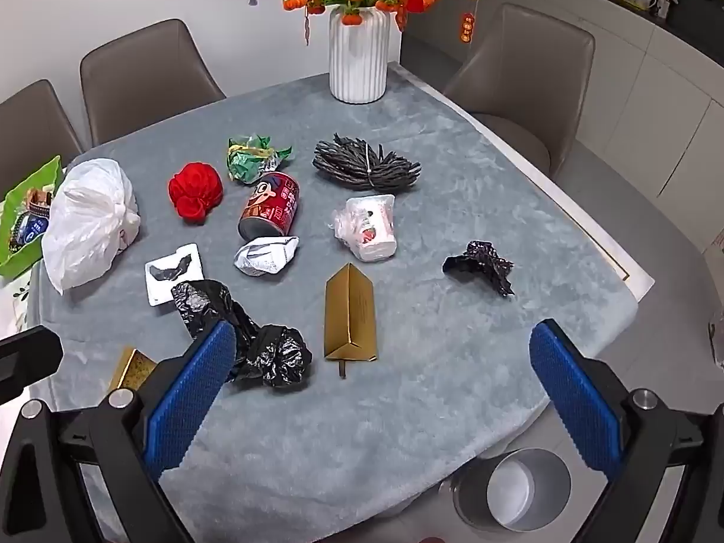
Suppose something hits the black wrapper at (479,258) on the side opposite the tall white ribbed vase. Does the black wrapper move right or left in the image?
=> Left
For someone standing across from the camera and looking straight back at it, is the black wrapper to the right or left of the tall white ribbed vase?
=> Left
